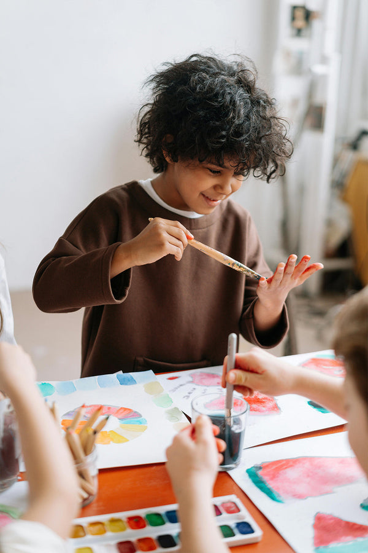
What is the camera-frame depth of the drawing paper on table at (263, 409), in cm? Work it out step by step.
Edges: (166, 392), (342, 367)
Physical span across the line of sight ≈ 29.1 cm
Span in the image = √((342 - 166)² + (392 - 367)²) = 178 px
Focal length ≈ 530 px
Depth = focal length × physical span / span in the image = 530 × 29.1 / 178 = 86.6 cm
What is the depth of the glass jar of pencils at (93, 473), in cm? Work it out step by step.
Edges: (95, 446), (82, 507)
Physical span across the line of sight ≈ 7.1 cm
Span in the image = √((95 - 82)² + (507 - 446)²) = 62 px
Depth = focal length × physical span / span in the image = 530 × 7.1 / 62 = 60.7 cm
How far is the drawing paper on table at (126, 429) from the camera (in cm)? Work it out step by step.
Edges: (39, 383), (187, 422)
Physical span across the line of sight ≈ 24.0 cm
Span in the image = √((187 - 39)² + (422 - 383)²) = 153 px
Depth = focal length × physical span / span in the image = 530 × 24.0 / 153 = 83.1 cm
